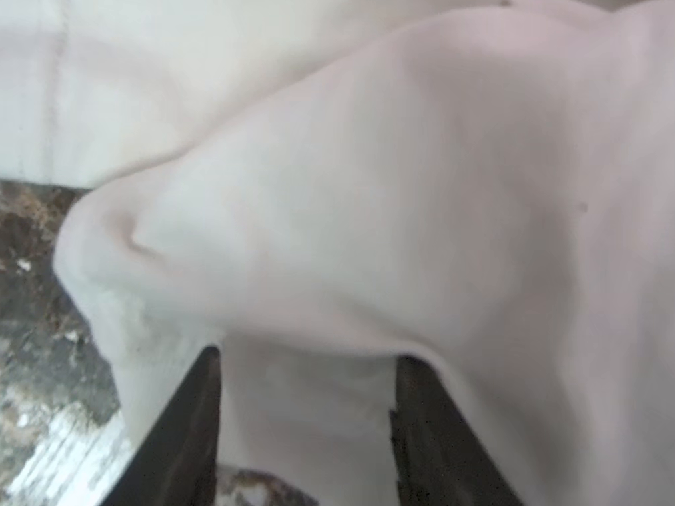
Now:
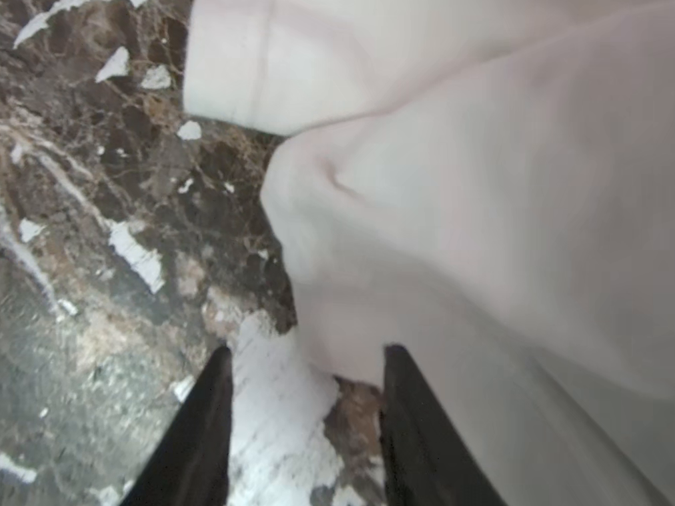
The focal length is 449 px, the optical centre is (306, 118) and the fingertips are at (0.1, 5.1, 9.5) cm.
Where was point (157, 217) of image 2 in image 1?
out of view
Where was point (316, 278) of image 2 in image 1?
[130, 353]
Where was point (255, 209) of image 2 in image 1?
[55, 285]
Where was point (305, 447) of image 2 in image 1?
out of view
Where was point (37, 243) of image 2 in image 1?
out of view
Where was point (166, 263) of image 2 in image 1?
out of view
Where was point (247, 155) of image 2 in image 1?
[43, 223]
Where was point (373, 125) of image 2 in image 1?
[168, 172]
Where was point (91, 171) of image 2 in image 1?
out of view
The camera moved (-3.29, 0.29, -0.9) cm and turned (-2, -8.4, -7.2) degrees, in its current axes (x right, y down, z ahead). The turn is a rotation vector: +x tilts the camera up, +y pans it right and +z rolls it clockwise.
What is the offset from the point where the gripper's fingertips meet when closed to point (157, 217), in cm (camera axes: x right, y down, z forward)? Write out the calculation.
Match in image 1: out of view, so can't triangulate
Depth by eye ~ 12.6 cm
Right of the camera ~ -4.2 cm
Down from the camera ~ 2.6 cm
From the fingertips = (right, down, depth) - fingertips = (-4.2, 2.6, 12.6) - (0.1, 5.1, 9.5) = (-4.3, -2.5, 3.1) cm
Would the fingertips close on that exact spot? no
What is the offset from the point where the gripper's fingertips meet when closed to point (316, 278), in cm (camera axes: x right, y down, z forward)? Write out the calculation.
Match in image 1: (130, 353)
Lens distortion: small
With the camera's turn undone = (130, 353) rotated by (2, 8.4, 7.2) degrees = (180, 304)
Shift in x = 180 - 316 = -136 px
Pixels from centre = 180 - 306 = -126 px
Depth = (focal length * move right - pixels from centre * move ahead) / shift = (449 * (-3.29) - (-126) * (-0.9)) / (-136) = (-1477.21 - 113.4) / (-136) = -1590.61 / (-136) = 11.7 cm
Right of the camera ~ 0.3 cm
Down from the camera ~ 3.9 cm
From the fingertips = (right, down, depth) - fingertips = (0.3, 3.9, 11.7) - (0.1, 5.1, 9.5) = (0.2, -1.2, 2.2) cm
Would the fingertips close on that exact spot? no
